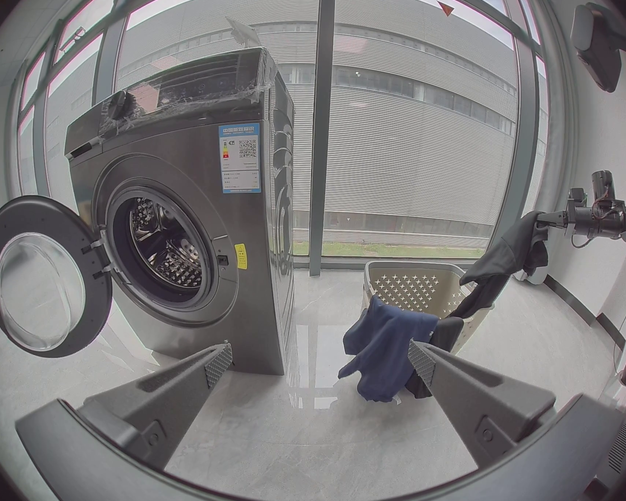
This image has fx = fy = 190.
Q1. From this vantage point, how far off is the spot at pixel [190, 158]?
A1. Approx. 27.4 cm

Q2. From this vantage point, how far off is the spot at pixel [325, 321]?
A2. Approx. 84.3 cm

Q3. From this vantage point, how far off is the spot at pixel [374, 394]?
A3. Approx. 47.1 cm

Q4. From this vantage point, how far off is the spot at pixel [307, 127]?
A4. Approx. 87.9 cm

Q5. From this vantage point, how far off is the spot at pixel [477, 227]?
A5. Approx. 119.8 cm

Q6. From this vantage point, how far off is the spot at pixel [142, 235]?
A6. Approx. 54.1 cm

